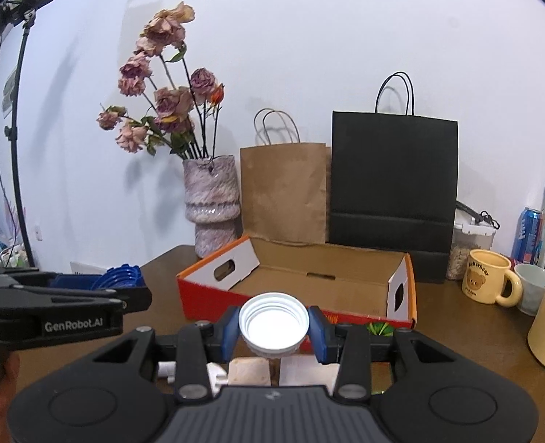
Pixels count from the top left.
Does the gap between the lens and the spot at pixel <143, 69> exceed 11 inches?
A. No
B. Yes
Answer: B. Yes
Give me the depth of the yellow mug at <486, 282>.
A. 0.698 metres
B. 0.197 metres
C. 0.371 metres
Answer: C. 0.371 metres
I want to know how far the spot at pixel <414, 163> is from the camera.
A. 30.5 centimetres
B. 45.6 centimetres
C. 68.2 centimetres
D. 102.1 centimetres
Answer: B. 45.6 centimetres
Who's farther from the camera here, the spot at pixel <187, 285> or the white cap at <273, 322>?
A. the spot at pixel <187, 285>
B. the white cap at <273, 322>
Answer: A. the spot at pixel <187, 285>
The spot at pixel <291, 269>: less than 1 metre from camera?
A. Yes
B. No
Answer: A. Yes
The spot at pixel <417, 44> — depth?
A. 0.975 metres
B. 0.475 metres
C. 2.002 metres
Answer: B. 0.475 metres
